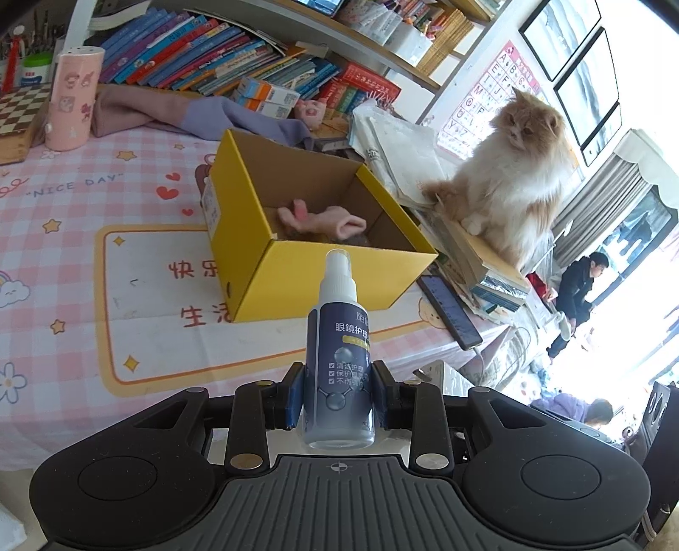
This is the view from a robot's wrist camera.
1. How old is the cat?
I can't tell the cat's age from a photo.
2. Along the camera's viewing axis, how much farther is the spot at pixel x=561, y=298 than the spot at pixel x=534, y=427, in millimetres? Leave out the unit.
2269
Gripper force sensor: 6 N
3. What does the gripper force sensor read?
6 N
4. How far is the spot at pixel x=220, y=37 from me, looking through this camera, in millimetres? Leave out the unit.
490
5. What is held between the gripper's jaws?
A small spray bottle
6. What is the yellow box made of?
It seems to be made of cardboard.
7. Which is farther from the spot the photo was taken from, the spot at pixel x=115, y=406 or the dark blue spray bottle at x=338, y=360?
spot at pixel x=115, y=406
